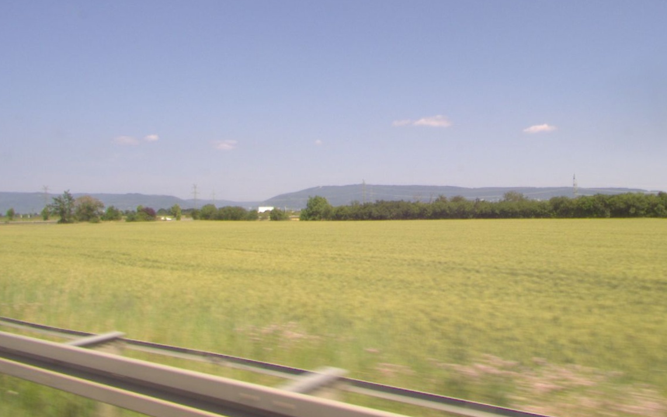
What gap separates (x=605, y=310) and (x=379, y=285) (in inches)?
315

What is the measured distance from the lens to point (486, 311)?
37.5 ft

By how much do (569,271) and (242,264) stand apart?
14269mm

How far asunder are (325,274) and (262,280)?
11.1ft

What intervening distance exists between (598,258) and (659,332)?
20.3 metres

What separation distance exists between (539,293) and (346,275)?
7810mm

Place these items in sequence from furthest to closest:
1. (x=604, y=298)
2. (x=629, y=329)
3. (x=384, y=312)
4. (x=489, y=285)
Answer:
1. (x=489, y=285)
2. (x=604, y=298)
3. (x=384, y=312)
4. (x=629, y=329)

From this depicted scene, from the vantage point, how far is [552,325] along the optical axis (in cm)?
983

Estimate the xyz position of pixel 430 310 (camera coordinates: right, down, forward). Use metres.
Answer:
(1.95, 1.98, 11.39)

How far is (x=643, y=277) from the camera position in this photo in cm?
1970

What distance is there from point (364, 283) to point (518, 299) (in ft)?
18.3

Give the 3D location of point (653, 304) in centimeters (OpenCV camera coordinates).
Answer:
(800, 232, 1341)

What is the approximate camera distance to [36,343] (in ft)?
23.3

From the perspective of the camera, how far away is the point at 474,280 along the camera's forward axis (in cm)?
1960

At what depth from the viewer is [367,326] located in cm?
972

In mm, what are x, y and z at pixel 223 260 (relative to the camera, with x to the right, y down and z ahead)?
(-5515, 2565, 30394)

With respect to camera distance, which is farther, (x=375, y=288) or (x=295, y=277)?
(x=295, y=277)

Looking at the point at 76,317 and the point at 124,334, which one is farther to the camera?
the point at 76,317

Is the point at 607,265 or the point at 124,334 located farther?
the point at 607,265

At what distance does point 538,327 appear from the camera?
931cm

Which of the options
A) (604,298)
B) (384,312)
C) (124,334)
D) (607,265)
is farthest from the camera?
(607,265)

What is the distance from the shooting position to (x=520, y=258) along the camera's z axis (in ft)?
90.8

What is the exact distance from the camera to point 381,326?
997 cm
